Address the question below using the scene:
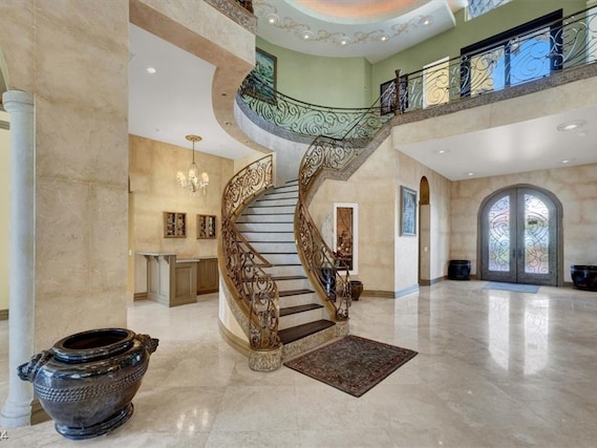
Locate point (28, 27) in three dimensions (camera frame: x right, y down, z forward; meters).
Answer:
(-2.08, -1.51, 2.08)

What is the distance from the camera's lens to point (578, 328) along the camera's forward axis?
4641 millimetres

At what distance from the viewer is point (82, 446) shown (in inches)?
74.0

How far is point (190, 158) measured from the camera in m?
7.37

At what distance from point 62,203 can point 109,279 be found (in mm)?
739

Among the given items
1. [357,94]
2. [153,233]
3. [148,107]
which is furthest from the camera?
[357,94]

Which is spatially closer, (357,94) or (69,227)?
(69,227)

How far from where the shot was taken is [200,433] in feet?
6.69

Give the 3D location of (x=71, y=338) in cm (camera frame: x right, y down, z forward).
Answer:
(-172, 87, 206)

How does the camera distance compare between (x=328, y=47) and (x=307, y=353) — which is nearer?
(x=307, y=353)

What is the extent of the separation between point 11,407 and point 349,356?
124 inches

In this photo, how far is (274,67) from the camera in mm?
8525

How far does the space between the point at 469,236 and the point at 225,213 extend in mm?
8946

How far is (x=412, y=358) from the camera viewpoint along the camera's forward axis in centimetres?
344

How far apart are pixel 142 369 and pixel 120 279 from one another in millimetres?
854

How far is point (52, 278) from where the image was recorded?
84.8 inches

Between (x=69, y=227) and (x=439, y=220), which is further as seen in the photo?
(x=439, y=220)

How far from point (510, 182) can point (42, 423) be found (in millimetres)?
11693

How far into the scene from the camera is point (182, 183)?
6513mm

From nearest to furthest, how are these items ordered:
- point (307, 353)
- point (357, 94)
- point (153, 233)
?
1. point (307, 353)
2. point (153, 233)
3. point (357, 94)

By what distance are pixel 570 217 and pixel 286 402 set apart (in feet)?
32.9

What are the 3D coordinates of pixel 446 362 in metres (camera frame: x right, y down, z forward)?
(1.68, 1.59, 3.35)

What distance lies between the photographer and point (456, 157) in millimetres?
7520
